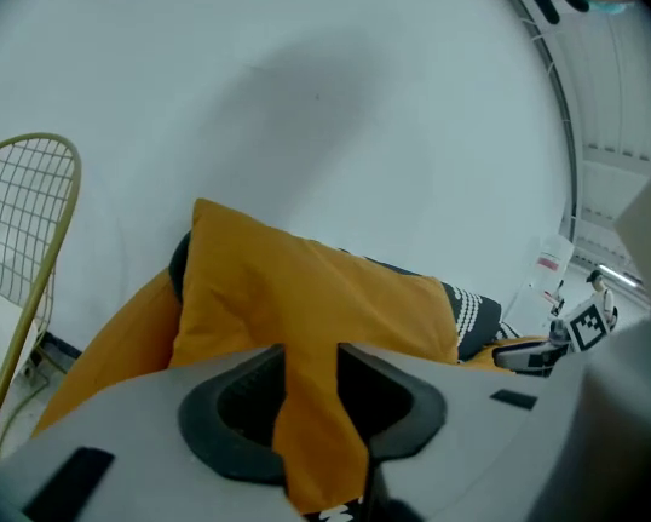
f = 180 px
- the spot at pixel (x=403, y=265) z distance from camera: 49.4 centimeters.
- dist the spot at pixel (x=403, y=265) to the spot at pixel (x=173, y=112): 61.9 centimeters.
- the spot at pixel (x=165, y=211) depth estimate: 24.3 centimeters.
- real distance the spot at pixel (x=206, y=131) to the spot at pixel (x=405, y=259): 54.3 centimeters.
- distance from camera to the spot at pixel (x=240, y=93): 22.3 centimeters.
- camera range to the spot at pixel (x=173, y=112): 18.8 centimeters.
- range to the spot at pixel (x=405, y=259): 49.0 centimeters.
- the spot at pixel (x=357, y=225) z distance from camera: 39.8 centimeters.
